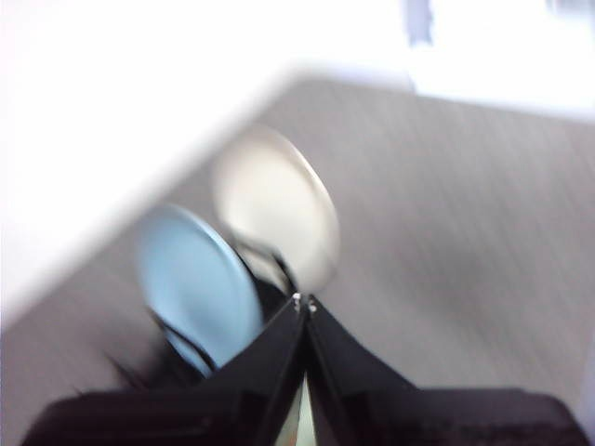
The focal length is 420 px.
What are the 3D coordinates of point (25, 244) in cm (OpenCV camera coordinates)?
(-46.7, 3.6, 71.0)

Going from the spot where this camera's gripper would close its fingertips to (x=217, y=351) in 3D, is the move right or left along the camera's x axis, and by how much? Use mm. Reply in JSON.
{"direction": "left", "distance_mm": 109}

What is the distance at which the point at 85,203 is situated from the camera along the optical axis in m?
0.775

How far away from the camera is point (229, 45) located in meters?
0.936

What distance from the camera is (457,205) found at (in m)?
0.690

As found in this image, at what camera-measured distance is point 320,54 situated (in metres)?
1.188

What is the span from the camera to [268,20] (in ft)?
3.305

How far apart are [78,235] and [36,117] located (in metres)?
0.222

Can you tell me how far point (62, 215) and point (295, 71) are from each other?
0.681 meters

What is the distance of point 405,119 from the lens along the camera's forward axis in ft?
2.904

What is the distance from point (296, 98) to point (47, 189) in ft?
1.905

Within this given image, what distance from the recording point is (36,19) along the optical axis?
627mm

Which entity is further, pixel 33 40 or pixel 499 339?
pixel 33 40

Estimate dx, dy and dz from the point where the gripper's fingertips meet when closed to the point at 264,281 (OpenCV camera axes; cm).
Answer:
(-5.8, 5.7, 48.0)

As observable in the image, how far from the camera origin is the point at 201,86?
0.909 meters

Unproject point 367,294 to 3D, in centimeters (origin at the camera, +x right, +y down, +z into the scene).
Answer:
(9.1, 10.1, 60.5)

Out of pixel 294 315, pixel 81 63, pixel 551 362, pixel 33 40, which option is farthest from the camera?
pixel 81 63

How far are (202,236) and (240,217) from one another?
0.133 meters

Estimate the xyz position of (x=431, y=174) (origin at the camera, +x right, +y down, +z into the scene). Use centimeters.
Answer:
(22.7, -8.8, 75.4)

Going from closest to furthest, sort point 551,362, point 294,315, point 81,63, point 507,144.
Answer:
point 294,315, point 551,362, point 81,63, point 507,144

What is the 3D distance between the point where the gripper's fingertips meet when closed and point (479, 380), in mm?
440

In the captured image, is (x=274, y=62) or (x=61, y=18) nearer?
(x=61, y=18)

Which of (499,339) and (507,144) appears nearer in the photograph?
(499,339)

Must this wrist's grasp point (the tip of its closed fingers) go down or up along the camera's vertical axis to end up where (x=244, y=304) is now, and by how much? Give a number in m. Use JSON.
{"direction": "down", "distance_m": 0.067}

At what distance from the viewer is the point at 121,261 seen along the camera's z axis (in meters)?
0.767

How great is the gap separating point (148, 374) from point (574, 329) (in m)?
0.554

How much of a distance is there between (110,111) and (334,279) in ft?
1.649
